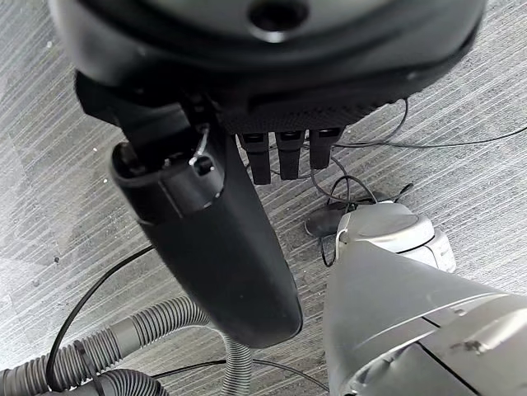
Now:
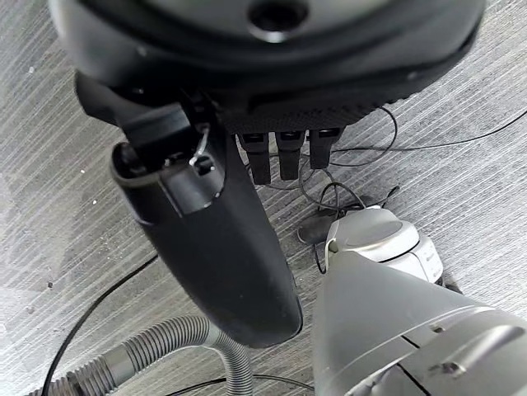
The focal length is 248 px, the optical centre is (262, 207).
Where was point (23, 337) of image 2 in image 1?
[27, 309]
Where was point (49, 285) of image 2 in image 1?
[56, 259]
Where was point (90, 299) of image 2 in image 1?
[95, 275]
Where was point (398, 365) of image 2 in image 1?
[418, 343]
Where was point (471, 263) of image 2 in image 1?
[478, 267]
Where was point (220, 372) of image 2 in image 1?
[218, 356]
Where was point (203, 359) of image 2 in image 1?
[203, 342]
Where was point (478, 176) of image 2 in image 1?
[493, 180]
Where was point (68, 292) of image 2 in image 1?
[74, 267]
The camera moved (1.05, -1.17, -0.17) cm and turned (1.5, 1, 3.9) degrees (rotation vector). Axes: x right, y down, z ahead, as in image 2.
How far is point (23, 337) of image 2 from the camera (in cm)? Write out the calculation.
In image 1: (27, 309)
Lens distortion: small
Without the rotation = (27, 309) rotated by (-1.5, -1, -3.9) degrees = (24, 335)
Parallax in y = 335 − 337 = -2 px, too small to triangulate
Estimated depth ≈ 82.4 cm
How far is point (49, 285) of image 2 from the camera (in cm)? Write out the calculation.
In image 1: (56, 259)
Lens distortion: small
Without the rotation = (56, 259) rotated by (-1.5, -1, -3.9) degrees = (52, 281)
Parallax in y = 281 − 285 = -4 px, too small to triangulate
Estimated depth ≈ 79.1 cm
